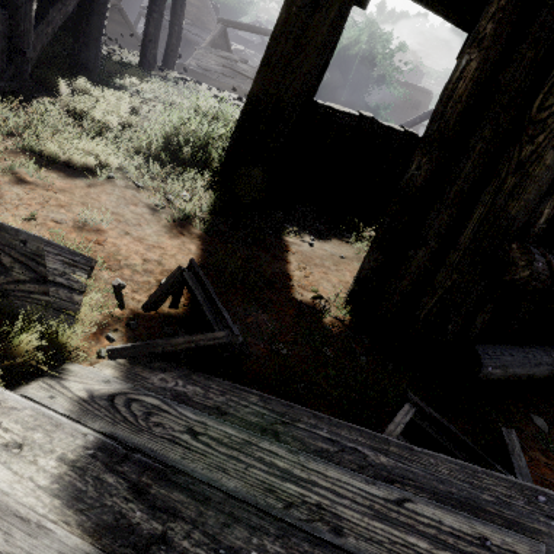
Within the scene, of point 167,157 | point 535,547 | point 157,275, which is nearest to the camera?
point 535,547

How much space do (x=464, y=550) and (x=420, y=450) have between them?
57cm

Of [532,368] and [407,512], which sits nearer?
[407,512]

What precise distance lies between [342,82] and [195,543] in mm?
39824

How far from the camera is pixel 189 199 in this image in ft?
13.3

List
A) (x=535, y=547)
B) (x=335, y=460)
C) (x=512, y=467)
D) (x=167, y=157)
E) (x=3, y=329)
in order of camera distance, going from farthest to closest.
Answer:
(x=167, y=157), (x=512, y=467), (x=3, y=329), (x=335, y=460), (x=535, y=547)

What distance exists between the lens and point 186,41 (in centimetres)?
4269

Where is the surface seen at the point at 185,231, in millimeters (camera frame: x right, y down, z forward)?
(-757, -380, 3722)

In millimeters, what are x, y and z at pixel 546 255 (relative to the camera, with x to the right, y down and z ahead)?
(1469, -134, 2657)

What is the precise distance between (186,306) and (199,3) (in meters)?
47.2

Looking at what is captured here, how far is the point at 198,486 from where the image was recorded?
4.05ft

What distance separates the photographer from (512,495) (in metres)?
1.52

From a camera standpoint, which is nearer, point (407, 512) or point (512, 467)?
point (407, 512)

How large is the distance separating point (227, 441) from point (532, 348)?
257 centimetres

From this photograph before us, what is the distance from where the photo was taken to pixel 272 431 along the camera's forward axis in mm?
1725

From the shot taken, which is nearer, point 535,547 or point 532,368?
point 535,547

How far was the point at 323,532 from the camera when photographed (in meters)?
1.12

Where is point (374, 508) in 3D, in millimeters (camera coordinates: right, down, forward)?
(243, 586, 1256)

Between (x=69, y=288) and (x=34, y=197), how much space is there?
165 centimetres

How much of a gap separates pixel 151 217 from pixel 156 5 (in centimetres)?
976

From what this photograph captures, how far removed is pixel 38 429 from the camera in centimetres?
140

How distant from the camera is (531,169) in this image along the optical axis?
2627 millimetres

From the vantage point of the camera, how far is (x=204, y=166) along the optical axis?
518 centimetres
